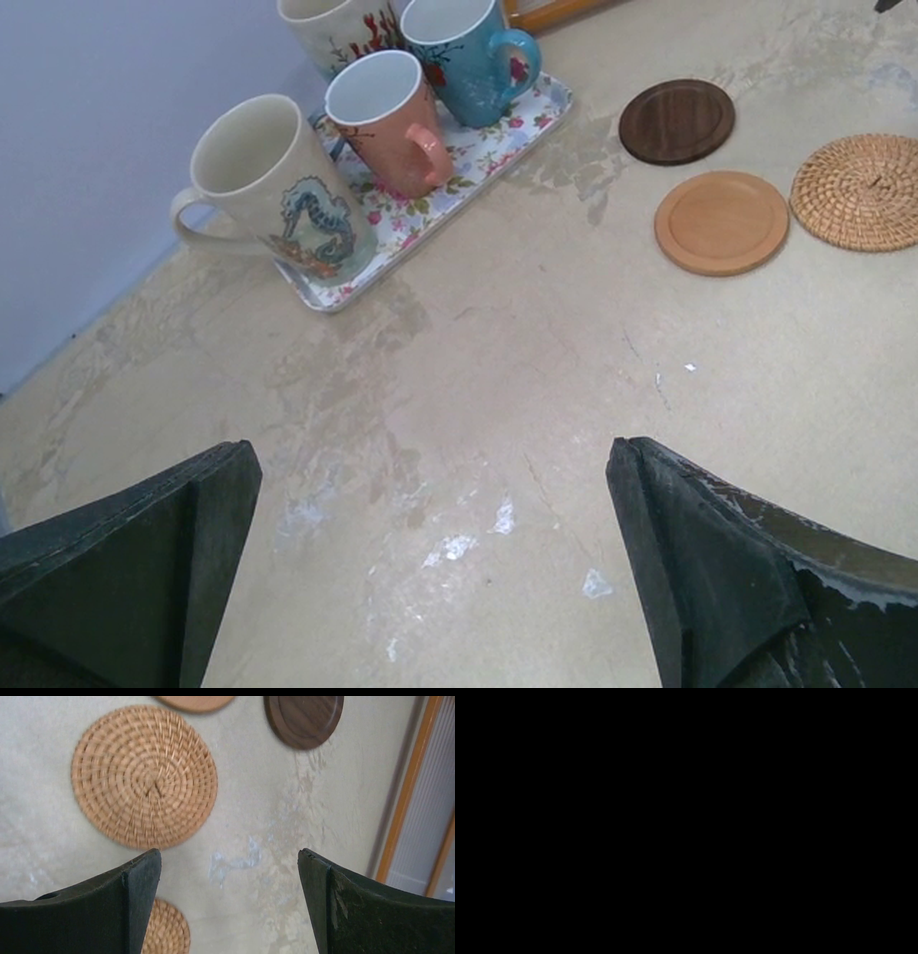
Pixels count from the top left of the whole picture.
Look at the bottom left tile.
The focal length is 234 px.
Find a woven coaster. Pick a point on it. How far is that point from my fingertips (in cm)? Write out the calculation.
Where the fingertips would meet: at (229, 853), depth ≈ 15.0 cm
Woven coaster: at (145, 776), depth ≈ 16.1 cm
Ahead = object depth - fingertip depth = 16.1 - 15.0 = 1.1 cm
Right of the fingertips ≈ -5.8 cm
Down from the fingertips ≈ -5.1 cm
Distance = √(ahead² + right² + down²) = √(1.1² + (-5.8)² + (-5.1)²) = 7.8 cm
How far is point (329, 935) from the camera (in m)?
0.10
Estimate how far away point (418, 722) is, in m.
0.28
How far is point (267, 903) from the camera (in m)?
0.25
